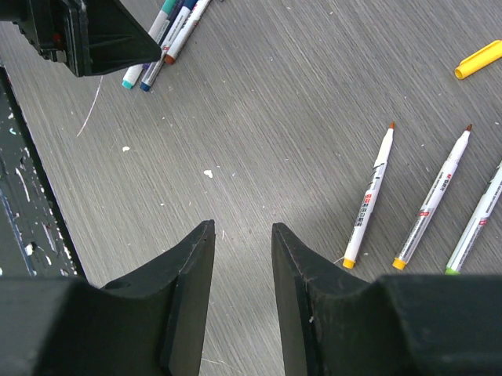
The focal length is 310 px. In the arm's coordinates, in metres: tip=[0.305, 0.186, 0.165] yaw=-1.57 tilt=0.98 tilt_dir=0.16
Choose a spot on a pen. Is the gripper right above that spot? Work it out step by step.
Pen: at (445, 175)
Where the gripper would land: (281, 223)
Error right in the picture: about 0.138 m
Error up in the picture: about 0.039 m
Picture right, in the arm's axes = (cos(yaw), sin(yaw)) = (cos(-1.57), sin(-1.57)) = (0.001, -1.000)
Picture up, in the arm's axes = (-sin(yaw), cos(yaw)) = (1.000, 0.001)
Move = error right * picture right + error up * picture up = 0.138 * (0.001, -1.000) + 0.039 * (1.000, 0.001) = (0.039, -0.138) m
New position = tip + move = (0.305, 0.186) + (0.039, -0.138) = (0.344, 0.048) m
Length of the move = sqrt(0.039^2 + (-0.138)^2) = 0.143 m
Lined up (within 0.02 m)? 0.143 >= 0.02, so no
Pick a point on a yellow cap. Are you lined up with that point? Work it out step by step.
Yellow cap: at (398, 264)
Where the gripper would land: (281, 223)
Error right in the picture: about 0.100 m
Error up in the picture: about -0.035 m
Picture right, in the arm's axes = (cos(yaw), sin(yaw)) = (cos(-1.57), sin(-1.57)) = (0.001, -1.000)
Picture up, in the arm's axes = (-sin(yaw), cos(yaw)) = (1.000, 0.001)
Move = error right * picture right + error up * picture up = 0.100 * (0.001, -1.000) + (-0.035) * (1.000, 0.001) = (-0.035, -0.100) m
New position = tip + move = (0.305, 0.186) + (-0.035, -0.100) = (0.270, 0.086) m
Length of the move = sqrt((-0.035)^2 + (-0.100)^2) = 0.106 m
Lined up (within 0.02 m)? 0.106 >= 0.02, so no
